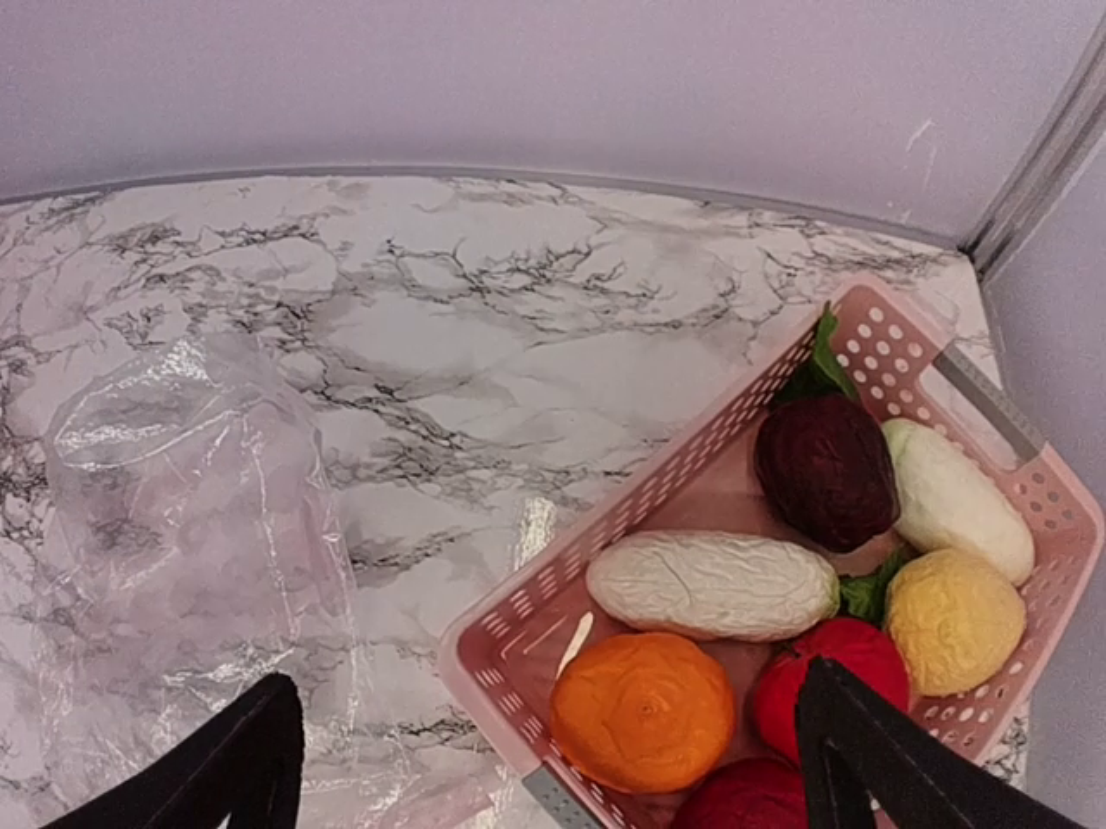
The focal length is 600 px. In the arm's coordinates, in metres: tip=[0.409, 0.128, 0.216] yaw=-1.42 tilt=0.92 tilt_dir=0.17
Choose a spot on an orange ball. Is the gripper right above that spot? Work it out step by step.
Orange ball: pixel (643, 708)
Going straight down, the gripper lands at: (555, 699)
Error right in the image ≈ 0.037 m
Error up in the image ≈ -0.006 m
Image right, in the arm's axes = (cos(yaw), sin(yaw)) = (cos(-1.42), sin(-1.42)) = (0.150, -0.989)
Image up, in the arm's axes = (-sin(yaw), cos(yaw)) = (0.989, 0.150)
Move = error right * image right + error up * image up = 0.037 * (0.150, -0.989) + (-0.006) * (0.989, 0.150) = (0.000, -0.037) m
Target = tip + move = (0.409, 0.128) + (0.000, -0.037) = (0.409, 0.091) m
Distance to move = sqrt(0.000^2 + (-0.037)^2) = 0.037 m
Lined up (within 0.02 m)? 0.037 >= 0.02, so no
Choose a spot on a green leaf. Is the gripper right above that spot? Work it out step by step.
Green leaf: pixel (816, 354)
Going straight down, the gripper lands at: (555, 699)
Error right in the image ≈ 0.141 m
Error up in the image ≈ 0.159 m
Image right, in the arm's axes = (cos(yaw), sin(yaw)) = (cos(-1.42), sin(-1.42)) = (0.150, -0.989)
Image up, in the arm's axes = (-sin(yaw), cos(yaw)) = (0.989, 0.150)
Move = error right * image right + error up * image up = 0.141 * (0.150, -0.989) + 0.159 * (0.989, 0.150) = (0.178, -0.116) m
Target = tip + move = (0.409, 0.128) + (0.178, -0.116) = (0.587, 0.012) m
Distance to move = sqrt(0.178^2 + (-0.116)^2) = 0.212 m
Lined up (within 0.02 m)? 0.212 >= 0.02, so no
